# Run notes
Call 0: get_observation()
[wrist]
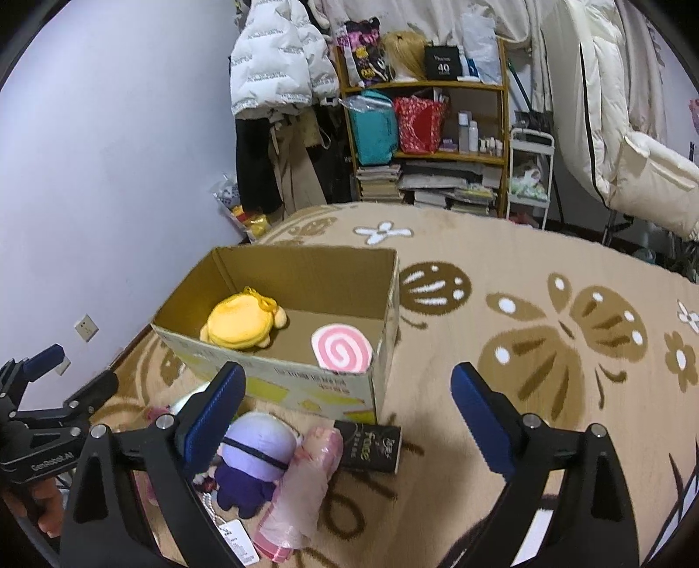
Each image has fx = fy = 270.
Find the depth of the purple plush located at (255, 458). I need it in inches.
7.3
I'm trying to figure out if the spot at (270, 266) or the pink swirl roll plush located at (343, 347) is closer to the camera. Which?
pink swirl roll plush located at (343, 347)
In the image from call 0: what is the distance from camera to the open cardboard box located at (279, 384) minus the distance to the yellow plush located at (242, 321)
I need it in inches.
-3.7
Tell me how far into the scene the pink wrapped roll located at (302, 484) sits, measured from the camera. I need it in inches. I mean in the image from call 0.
6.5
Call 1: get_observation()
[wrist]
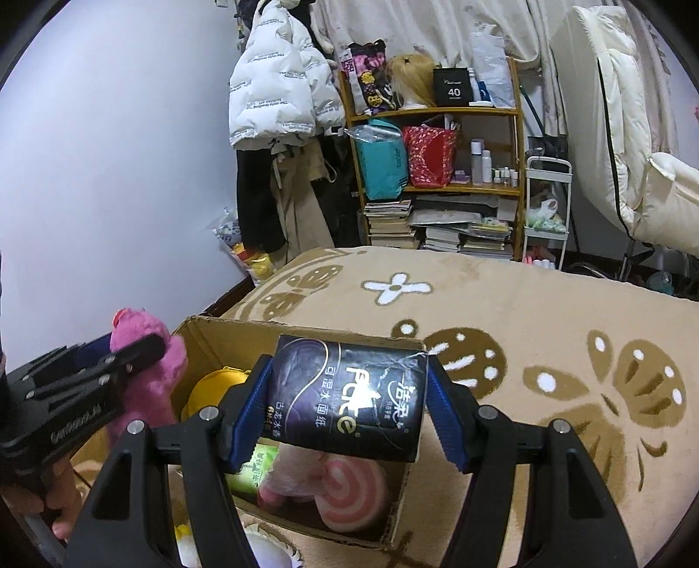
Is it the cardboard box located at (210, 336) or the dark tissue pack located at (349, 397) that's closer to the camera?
dark tissue pack
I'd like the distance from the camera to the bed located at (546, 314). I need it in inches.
12.5
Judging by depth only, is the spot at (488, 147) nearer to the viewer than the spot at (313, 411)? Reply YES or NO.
NO
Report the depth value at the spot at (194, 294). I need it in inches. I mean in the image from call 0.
11.9
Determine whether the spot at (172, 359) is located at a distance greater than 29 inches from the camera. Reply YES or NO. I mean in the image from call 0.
NO
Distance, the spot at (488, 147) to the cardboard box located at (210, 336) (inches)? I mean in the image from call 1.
48.3
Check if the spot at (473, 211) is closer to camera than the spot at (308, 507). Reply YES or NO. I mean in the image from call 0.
NO
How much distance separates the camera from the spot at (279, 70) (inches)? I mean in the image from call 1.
25.9
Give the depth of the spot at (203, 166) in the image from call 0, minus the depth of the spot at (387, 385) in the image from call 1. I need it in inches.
37.2
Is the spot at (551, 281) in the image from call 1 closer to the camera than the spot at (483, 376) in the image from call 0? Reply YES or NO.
NO
